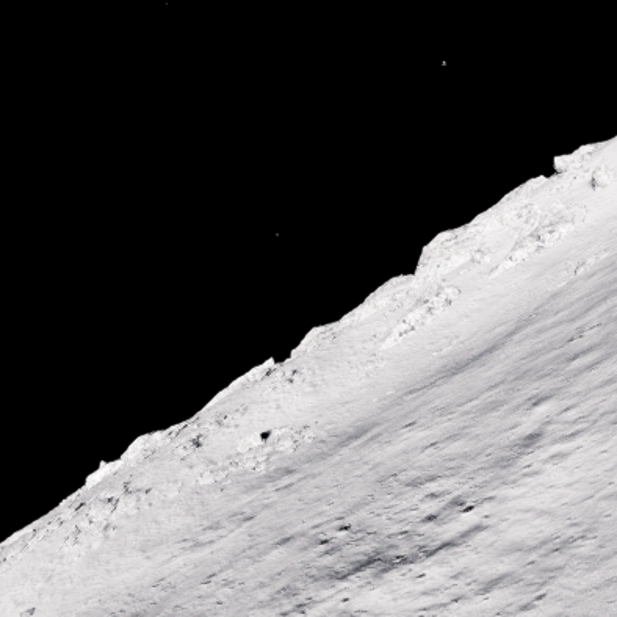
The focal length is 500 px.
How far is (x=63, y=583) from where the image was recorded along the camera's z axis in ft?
132

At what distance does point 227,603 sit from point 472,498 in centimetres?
1110

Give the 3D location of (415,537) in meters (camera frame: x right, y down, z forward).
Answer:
(3.90, 8.24, 17.59)

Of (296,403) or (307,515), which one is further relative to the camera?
(296,403)

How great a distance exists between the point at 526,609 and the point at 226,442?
41931mm

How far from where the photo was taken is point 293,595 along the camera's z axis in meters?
18.7

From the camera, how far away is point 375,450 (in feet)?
96.9

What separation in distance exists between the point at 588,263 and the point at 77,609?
1887 inches

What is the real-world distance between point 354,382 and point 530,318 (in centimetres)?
1907

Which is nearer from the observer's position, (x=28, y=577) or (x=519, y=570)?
(x=519, y=570)

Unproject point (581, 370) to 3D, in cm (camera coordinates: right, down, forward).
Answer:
(1257, 287, 2145)

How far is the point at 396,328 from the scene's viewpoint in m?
56.7

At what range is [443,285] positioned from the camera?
6270 centimetres

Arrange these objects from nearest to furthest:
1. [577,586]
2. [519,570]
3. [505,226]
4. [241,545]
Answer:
[577,586] → [519,570] → [241,545] → [505,226]

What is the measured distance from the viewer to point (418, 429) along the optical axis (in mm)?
28078

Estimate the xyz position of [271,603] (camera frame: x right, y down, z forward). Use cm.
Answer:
(-125, 1103, 1910)

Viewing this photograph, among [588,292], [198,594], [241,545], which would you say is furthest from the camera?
[588,292]

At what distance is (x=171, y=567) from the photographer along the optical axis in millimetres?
31649

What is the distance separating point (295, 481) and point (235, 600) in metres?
13.1

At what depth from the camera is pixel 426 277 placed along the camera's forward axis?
7065 centimetres

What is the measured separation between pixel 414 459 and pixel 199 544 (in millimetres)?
16530

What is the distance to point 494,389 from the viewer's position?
26586 mm

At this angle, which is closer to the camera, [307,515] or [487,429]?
[487,429]
